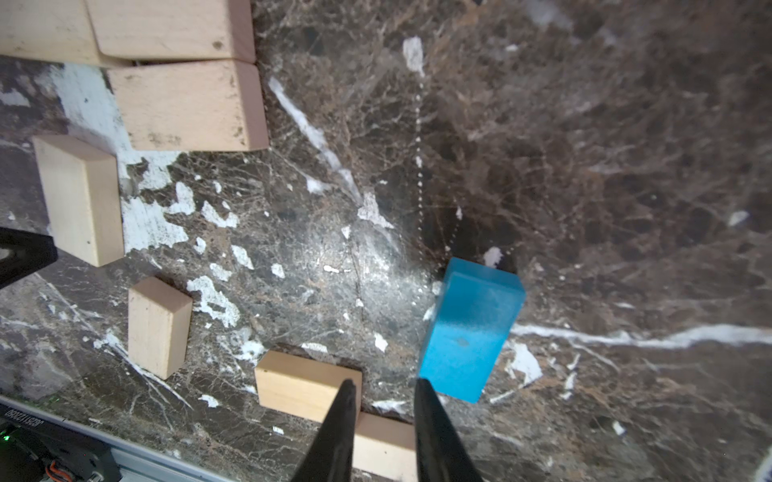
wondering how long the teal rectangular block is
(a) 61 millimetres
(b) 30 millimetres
(a)
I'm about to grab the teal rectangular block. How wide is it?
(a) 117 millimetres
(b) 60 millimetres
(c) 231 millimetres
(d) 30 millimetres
(d)
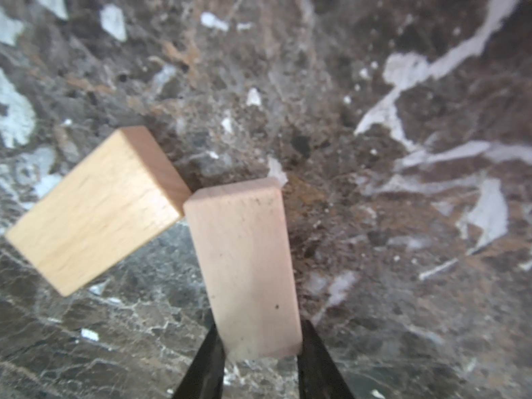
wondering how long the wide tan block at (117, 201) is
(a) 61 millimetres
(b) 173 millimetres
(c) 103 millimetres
(a)
